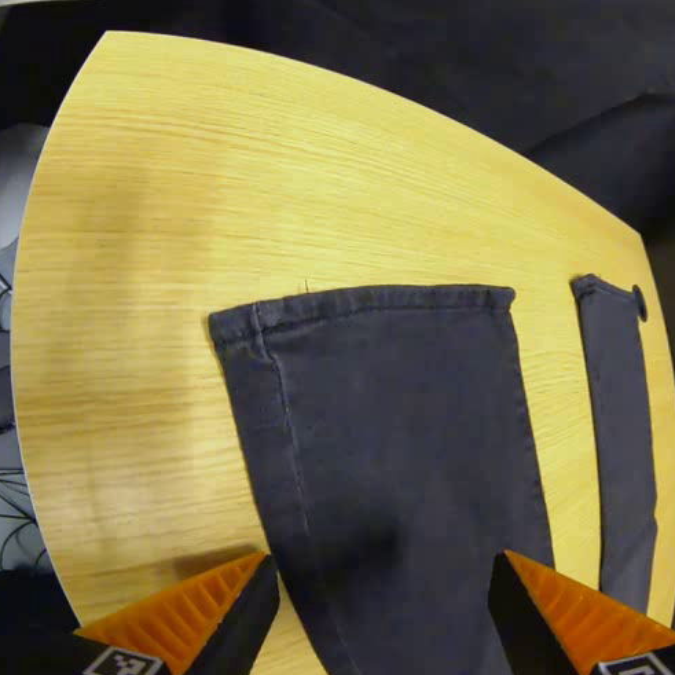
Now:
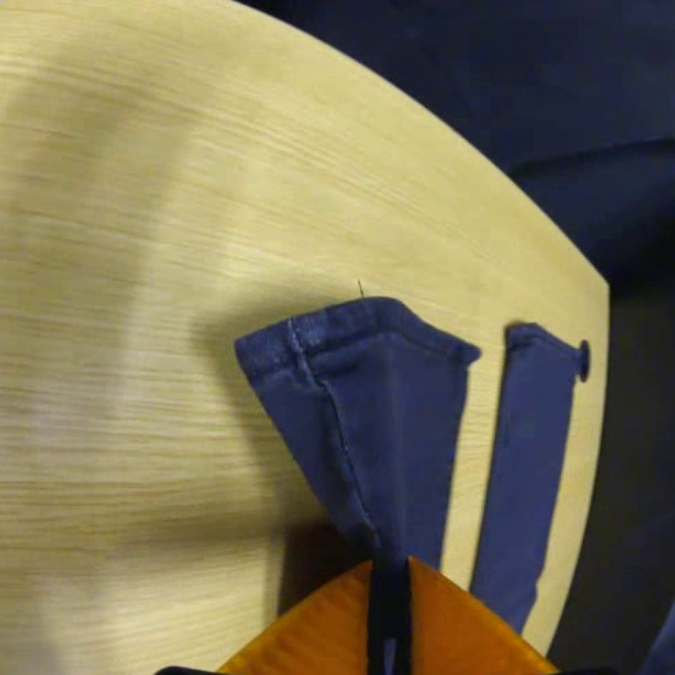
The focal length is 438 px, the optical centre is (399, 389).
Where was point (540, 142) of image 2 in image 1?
[538, 122]
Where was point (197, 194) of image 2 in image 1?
[333, 199]
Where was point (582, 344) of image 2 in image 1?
[634, 288]
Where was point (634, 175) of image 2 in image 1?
[628, 132]
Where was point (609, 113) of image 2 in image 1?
[587, 82]
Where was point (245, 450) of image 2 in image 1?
moved
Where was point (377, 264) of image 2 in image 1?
[465, 237]
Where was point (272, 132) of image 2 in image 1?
[363, 151]
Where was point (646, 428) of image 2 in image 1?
out of view
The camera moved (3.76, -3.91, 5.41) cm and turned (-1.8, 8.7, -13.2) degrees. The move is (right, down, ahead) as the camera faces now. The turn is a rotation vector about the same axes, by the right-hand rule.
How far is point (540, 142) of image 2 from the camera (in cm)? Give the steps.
Match in image 1: (538, 122)
Lens distortion: too large to triangulate
Depth ≈ 52.0 cm
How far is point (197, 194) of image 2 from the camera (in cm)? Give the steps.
Match in image 1: (333, 199)
Lens distortion: too large to triangulate
Depth ≈ 13.3 cm
